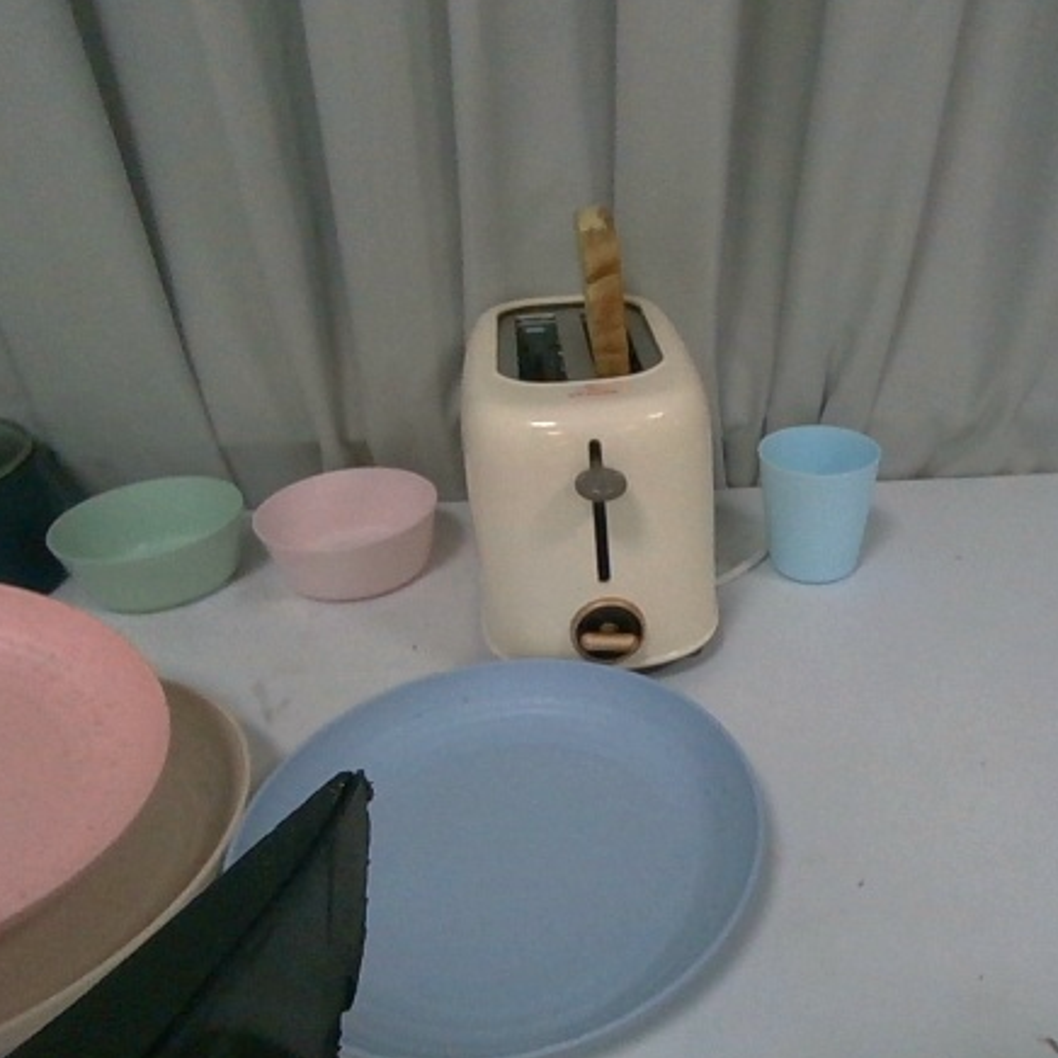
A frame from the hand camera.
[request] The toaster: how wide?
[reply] Approx. 12.7 centimeters
